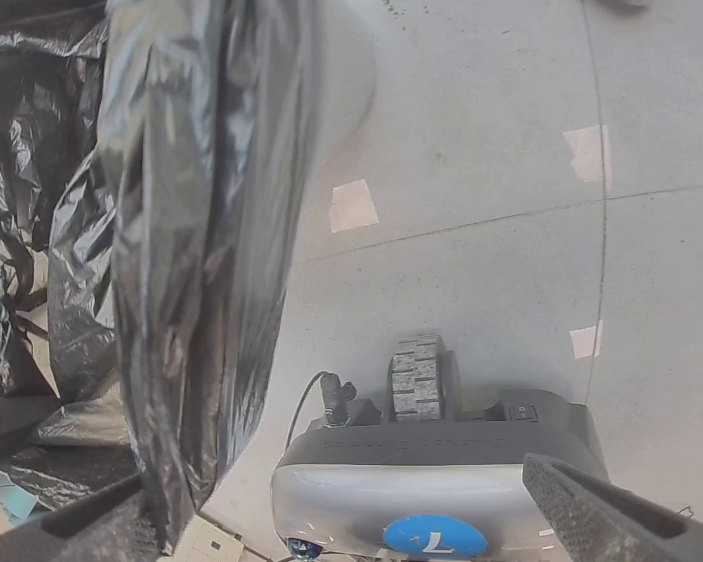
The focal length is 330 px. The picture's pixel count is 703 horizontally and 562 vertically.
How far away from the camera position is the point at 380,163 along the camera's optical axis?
33.6cm

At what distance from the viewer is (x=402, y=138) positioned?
31.6 cm

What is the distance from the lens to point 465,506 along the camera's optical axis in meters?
0.234

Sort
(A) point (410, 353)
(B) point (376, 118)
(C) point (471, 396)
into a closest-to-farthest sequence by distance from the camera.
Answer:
(B) point (376, 118) → (A) point (410, 353) → (C) point (471, 396)

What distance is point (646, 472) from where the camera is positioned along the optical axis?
1.655 feet

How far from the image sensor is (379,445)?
29.5 centimetres

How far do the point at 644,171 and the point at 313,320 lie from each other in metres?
0.456

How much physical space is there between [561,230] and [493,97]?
0.160 meters

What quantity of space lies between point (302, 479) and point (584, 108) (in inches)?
18.31

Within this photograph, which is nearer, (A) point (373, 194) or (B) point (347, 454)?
(B) point (347, 454)

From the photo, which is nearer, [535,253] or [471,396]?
[535,253]

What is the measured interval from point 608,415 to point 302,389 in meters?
0.553

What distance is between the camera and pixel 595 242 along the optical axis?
0.315m

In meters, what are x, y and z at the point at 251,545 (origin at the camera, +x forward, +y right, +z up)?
(1.797, -0.715, -1.800)

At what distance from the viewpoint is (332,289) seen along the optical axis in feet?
1.435

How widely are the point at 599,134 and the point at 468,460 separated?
33.5 centimetres

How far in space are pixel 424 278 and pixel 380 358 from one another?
156mm

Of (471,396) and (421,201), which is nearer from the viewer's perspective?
(421,201)

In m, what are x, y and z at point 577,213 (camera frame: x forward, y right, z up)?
(0.305, 0.242, 0.076)

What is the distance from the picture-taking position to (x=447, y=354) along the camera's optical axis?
40.0 cm

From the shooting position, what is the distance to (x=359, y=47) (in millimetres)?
276

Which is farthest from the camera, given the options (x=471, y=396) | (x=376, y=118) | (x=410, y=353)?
(x=471, y=396)

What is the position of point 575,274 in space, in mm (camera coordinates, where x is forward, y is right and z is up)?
(340, 266, 12)
